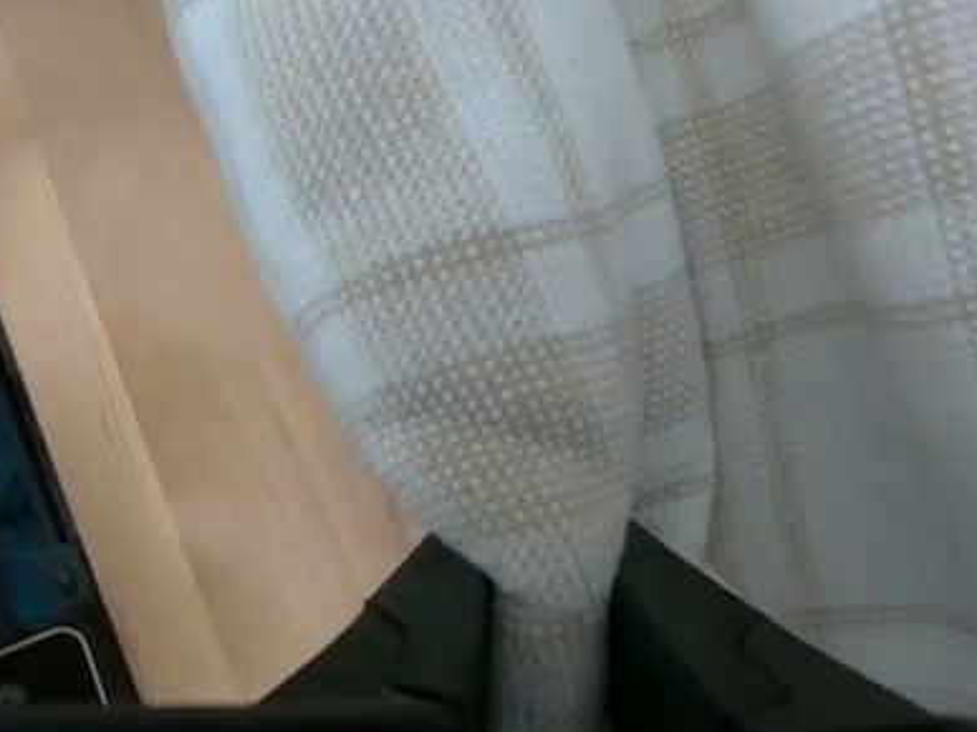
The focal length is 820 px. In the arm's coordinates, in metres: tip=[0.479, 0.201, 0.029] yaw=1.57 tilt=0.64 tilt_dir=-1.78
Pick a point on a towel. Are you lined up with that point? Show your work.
Towel: at (554, 602)
Going straight down, the gripper lands at: (625, 482)
Gap right in the picture ≈ 0.014 m (as if seen from straight overhead; perspective puts the point's pixel left of the landing spot)
Gap up in the picture ≈ 0.004 m
Picture right, in the arm's axes = (cos(yaw), sin(yaw)) = (cos(1.57), sin(1.57)) = (0.001, 1.000)
Picture up, in the arm's axes = (-sin(yaw), cos(yaw)) = (-1.000, 0.001)
Move = gap right × picture right + gap up × picture up = 0.014 × (0.001, 1.000) + 0.004 × (-1.000, 0.001) = (-0.004, 0.014) m
Goal = tip + move = (0.479, 0.201) + (-0.004, 0.014) = (0.475, 0.215) m
Distance to move = √((-0.004)² + 0.014²) = 0.015 m
Lined up (within 0.02 m)? 0.015 < 0.02, so yes
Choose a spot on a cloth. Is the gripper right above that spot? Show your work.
Cloth: at (551, 657)
Going straight down, the gripper lands at: (625, 482)
Gap right in the picture ≈ 0.015 m (as if seen from straight overhead; perspective puts the point's pixel left of the landing spot)
Gap up in the picture ≈ -0.001 m
Picture right, in the arm's axes = (cos(yaw), sin(yaw)) = (cos(1.57), sin(1.57)) = (0.001, 1.000)
Picture up, in the arm's axes = (-sin(yaw), cos(yaw)) = (-1.000, 0.001)
Move = gap right × picture right + gap up × picture up = 0.015 × (0.001, 1.000) + (-0.001) × (-1.000, 0.001) = (0.001, 0.015) m
Goal = tip + move = (0.479, 0.201) + (0.001, 0.015) = (0.480, 0.216) m
Distance to move = √(0.001² + 0.015²) = 0.015 m
Lined up (within 0.02 m)? 0.015 < 0.02, so yes
